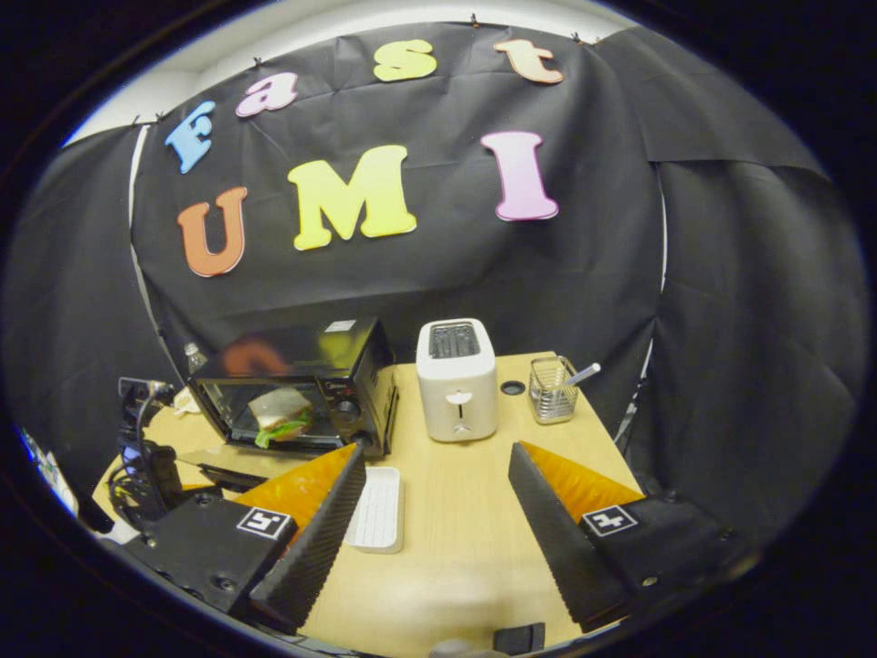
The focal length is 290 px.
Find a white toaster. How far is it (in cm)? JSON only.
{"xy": [456, 355], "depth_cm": 45.3}
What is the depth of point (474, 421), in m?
0.443
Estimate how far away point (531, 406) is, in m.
0.493
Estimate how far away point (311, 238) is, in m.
0.735
